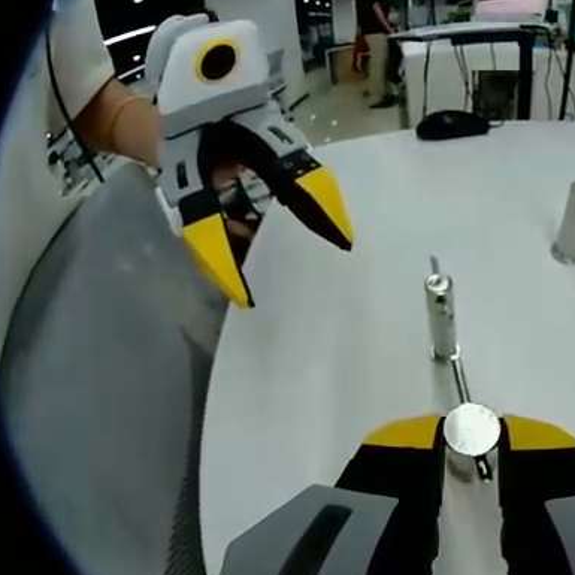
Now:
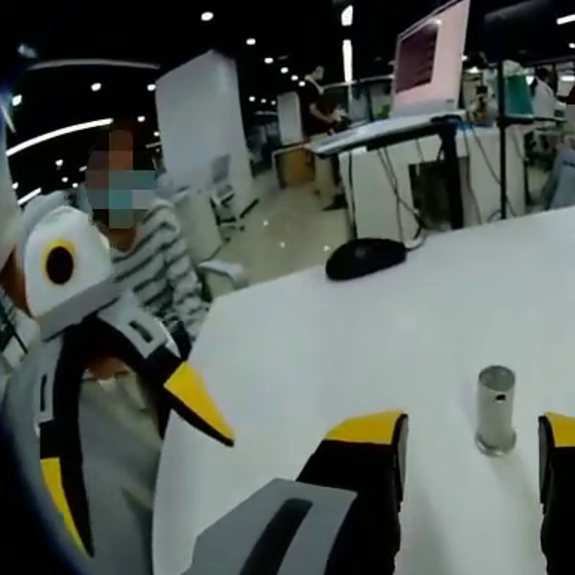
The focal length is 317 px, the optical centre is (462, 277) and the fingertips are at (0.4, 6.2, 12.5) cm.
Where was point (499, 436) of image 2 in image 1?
[572, 250]
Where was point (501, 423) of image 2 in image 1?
[574, 239]
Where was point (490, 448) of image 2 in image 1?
[564, 257]
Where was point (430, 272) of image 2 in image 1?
[509, 147]
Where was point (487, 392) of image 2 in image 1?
[574, 197]
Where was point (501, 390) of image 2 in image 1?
out of view
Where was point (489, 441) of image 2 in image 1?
[564, 251]
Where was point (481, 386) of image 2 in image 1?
[570, 193]
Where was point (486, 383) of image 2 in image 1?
out of view
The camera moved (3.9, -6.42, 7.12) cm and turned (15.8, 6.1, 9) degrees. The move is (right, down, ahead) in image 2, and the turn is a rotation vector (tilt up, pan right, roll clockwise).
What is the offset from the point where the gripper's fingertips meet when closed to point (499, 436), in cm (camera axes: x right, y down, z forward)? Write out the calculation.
Same point in image 1: (572, 250)
Lens distortion: too large to triangulate
Depth by eye: about 16.7 cm
Right of the camera: about 2.1 cm
Down from the camera: about 9.2 cm
Offset = (right, down, depth) - fingertips = (2.1, 9.2, 16.7) - (0.4, 6.2, 12.5) = (1.7, 3.0, 4.2) cm
If I closed now, would that point be between the fingertips? no
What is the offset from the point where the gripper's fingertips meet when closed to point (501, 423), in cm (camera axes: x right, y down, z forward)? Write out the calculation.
Same point in image 1: (574, 239)
Lens distortion: too large to triangulate
Depth by eye: about 16.0 cm
Right of the camera: about 2.1 cm
Down from the camera: about 8.0 cm
Offset = (right, down, depth) - fingertips = (2.1, 8.0, 16.0) - (0.4, 6.2, 12.5) = (1.7, 1.8, 3.5) cm
If I closed now, would that point be between the fingertips? no
